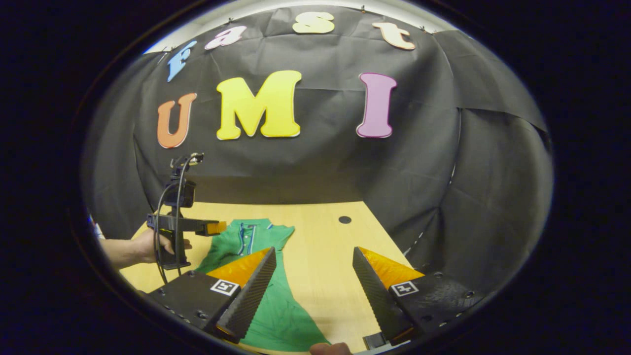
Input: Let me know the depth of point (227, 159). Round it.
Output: about 0.57m
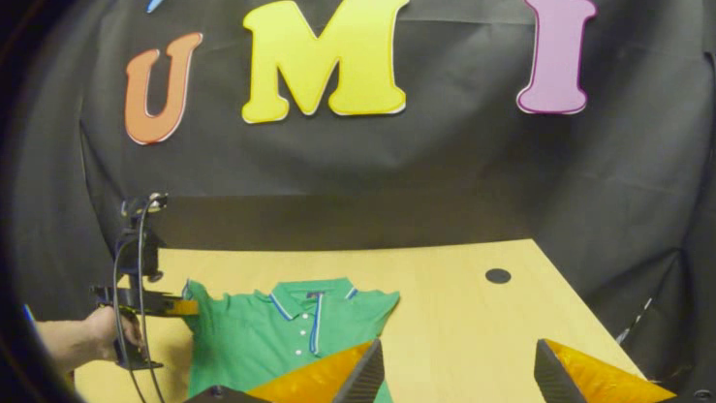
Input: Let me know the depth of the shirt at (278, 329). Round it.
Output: about 0.48m
